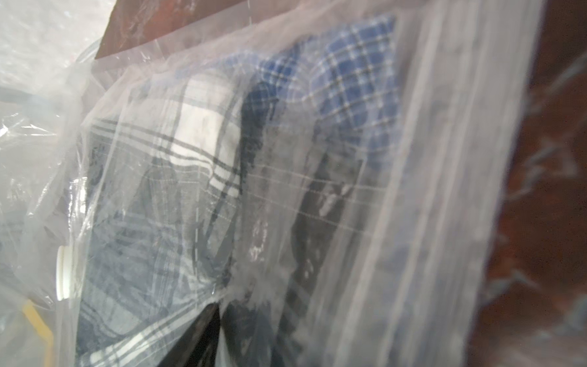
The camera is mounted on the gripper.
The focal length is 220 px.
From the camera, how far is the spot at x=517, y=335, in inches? 2.9
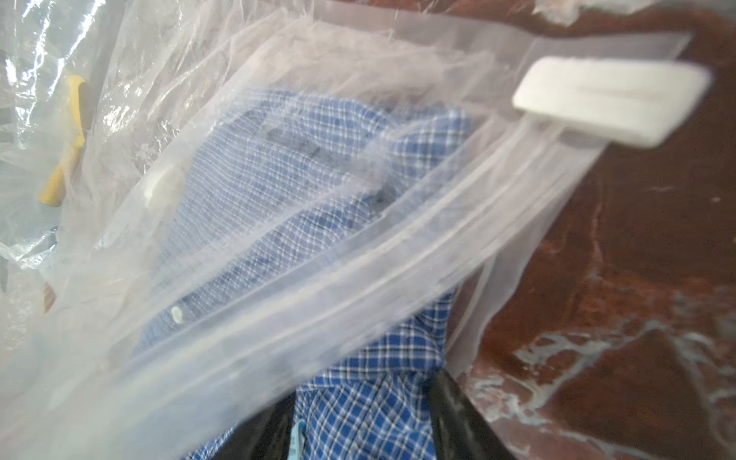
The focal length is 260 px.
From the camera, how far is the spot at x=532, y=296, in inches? 4.1
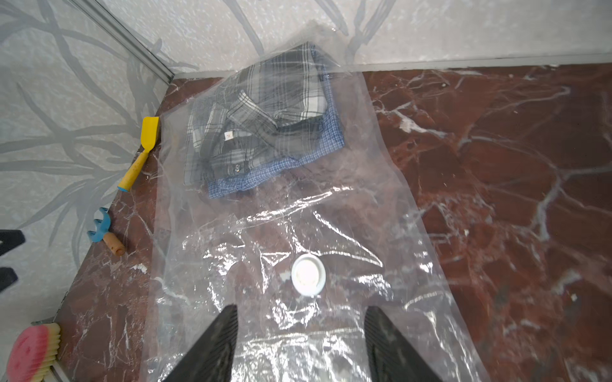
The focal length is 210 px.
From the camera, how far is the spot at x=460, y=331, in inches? 9.6
